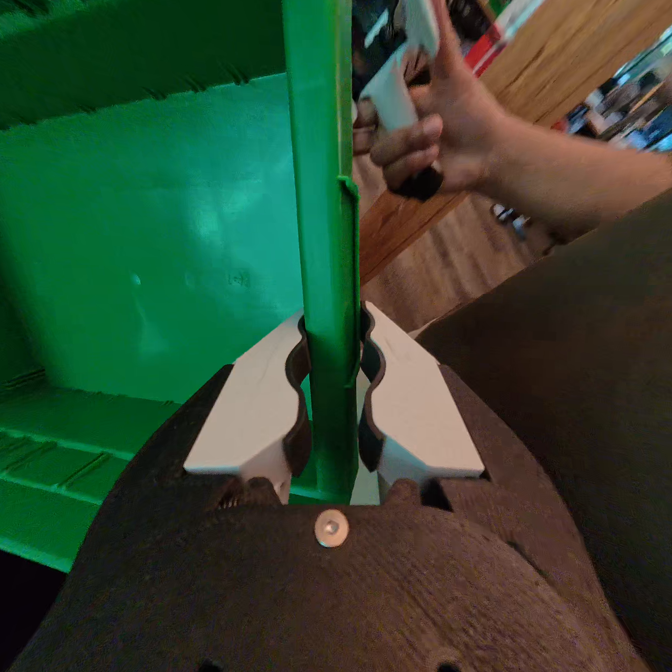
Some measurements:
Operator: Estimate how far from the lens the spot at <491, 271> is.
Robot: 247.0cm.
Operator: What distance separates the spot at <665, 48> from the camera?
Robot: 271.2cm.
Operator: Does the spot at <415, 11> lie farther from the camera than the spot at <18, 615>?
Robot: No.
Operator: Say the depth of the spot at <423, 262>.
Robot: 201.3cm.
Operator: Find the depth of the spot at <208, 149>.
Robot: 15.3cm.
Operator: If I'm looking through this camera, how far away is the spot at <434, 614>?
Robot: 4.1cm.
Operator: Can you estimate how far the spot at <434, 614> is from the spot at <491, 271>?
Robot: 284.4cm.
